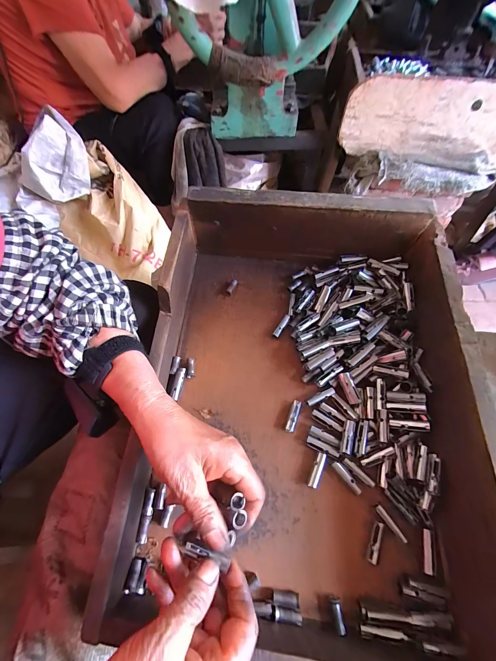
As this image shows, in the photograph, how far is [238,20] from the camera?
0.54 m

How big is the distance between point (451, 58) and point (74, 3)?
100.3cm

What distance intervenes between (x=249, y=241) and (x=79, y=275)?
0.24m

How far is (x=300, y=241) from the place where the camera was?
16.33 inches

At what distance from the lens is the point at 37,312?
0.26m

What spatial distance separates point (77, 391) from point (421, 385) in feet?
1.24

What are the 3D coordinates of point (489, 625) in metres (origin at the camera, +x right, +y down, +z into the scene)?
(0.191, 0.239, 0.247)

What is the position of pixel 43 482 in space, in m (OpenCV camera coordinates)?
(-0.427, 0.315, 0.539)

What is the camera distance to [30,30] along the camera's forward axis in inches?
23.98

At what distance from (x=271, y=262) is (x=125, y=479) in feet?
1.14

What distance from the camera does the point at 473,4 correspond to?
83.7 centimetres

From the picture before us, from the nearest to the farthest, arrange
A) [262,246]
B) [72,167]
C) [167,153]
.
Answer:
[262,246]
[72,167]
[167,153]

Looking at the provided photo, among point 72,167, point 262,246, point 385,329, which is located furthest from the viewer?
point 72,167

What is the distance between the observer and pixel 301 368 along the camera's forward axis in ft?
1.22

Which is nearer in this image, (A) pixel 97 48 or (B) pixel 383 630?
(B) pixel 383 630

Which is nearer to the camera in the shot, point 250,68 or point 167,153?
point 250,68

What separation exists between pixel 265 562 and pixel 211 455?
0.15m

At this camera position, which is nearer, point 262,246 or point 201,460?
point 201,460

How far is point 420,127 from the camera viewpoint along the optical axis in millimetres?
676

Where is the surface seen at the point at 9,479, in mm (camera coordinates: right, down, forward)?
(-489, 305, 524)

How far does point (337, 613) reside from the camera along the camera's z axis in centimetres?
26.1

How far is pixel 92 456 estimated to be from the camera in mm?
322

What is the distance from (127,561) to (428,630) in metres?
0.27
